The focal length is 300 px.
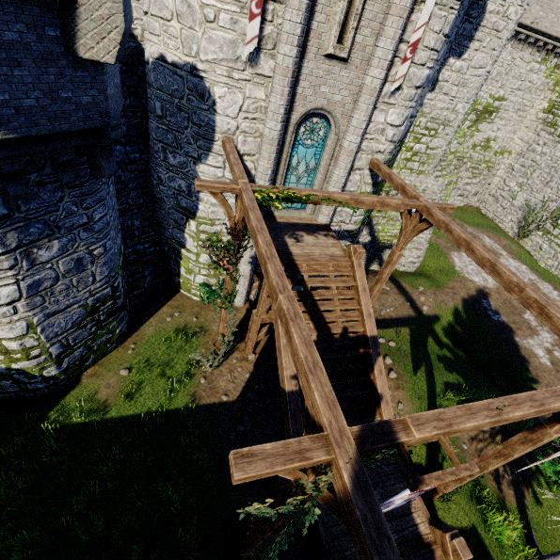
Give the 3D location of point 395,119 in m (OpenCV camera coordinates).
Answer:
(4.21, -5.87, 10.96)

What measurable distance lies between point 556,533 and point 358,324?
9258 millimetres

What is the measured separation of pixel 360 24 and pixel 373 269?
1334 centimetres

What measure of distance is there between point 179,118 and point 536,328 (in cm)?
2247

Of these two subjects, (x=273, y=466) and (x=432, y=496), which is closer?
(x=273, y=466)

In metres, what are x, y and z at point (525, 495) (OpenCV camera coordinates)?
(8.50, 7.45, 10.53)

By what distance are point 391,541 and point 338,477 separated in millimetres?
639

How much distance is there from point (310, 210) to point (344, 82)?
15.2 ft

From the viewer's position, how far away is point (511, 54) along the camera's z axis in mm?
22041

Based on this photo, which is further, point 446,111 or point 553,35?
point 553,35

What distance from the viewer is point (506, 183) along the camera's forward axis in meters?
28.4

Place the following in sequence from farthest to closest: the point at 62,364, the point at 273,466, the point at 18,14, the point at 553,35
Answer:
1. the point at 553,35
2. the point at 62,364
3. the point at 18,14
4. the point at 273,466

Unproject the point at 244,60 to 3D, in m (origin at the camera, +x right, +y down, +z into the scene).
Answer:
(-1.03, -6.31, 8.61)

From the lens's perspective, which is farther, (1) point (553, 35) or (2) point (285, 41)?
(1) point (553, 35)

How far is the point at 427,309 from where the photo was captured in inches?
672

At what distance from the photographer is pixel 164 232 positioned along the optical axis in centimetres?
1338

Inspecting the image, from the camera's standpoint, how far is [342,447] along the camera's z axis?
10.5 feet

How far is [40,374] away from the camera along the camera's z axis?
946cm

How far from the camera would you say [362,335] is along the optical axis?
1009 cm

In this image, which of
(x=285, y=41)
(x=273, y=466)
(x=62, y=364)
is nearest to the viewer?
(x=273, y=466)

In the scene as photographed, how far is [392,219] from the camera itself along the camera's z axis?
17.8 m

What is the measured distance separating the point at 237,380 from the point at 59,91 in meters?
10.2

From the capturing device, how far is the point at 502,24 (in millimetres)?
12873
